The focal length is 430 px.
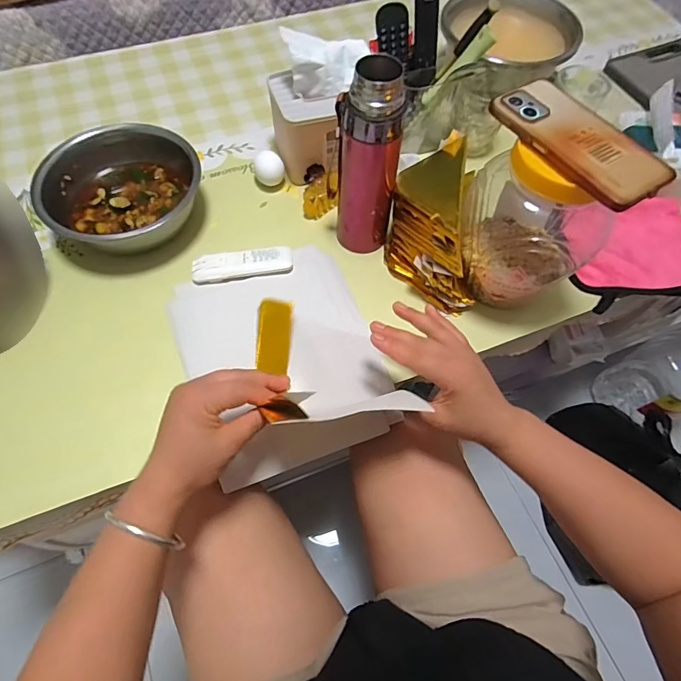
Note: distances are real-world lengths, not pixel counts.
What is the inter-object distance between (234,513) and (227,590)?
0.072 meters

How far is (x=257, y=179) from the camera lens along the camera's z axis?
24.96 inches

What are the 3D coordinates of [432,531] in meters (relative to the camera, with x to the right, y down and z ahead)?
(0.099, 0.207, 0.450)

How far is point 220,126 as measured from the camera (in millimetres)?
694

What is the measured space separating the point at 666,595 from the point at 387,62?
0.505 metres

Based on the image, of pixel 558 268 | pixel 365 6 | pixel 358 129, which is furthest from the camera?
pixel 365 6

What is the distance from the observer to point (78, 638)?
0.887 feet

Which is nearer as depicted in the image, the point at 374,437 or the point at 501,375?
the point at 374,437

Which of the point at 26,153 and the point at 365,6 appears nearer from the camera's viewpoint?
the point at 26,153

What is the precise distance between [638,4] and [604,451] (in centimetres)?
88.0

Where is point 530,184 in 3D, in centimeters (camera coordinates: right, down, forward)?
(17.7, -14.5, 41.3)

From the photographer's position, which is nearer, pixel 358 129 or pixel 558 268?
pixel 358 129

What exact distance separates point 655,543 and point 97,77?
985mm

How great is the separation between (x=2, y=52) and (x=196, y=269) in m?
0.987

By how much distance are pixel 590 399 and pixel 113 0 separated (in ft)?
4.892

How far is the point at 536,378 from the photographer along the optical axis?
0.932 m

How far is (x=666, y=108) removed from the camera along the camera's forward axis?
0.569 m

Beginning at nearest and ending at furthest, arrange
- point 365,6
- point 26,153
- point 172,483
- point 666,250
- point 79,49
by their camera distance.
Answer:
point 172,483 → point 666,250 → point 26,153 → point 365,6 → point 79,49

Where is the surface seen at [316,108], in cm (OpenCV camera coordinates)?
(-3.2, -30.1, 57.6)

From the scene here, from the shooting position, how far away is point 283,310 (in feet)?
1.440

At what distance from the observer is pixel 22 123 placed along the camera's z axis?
672mm

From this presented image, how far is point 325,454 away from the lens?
45.7cm

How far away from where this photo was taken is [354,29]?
0.852 metres
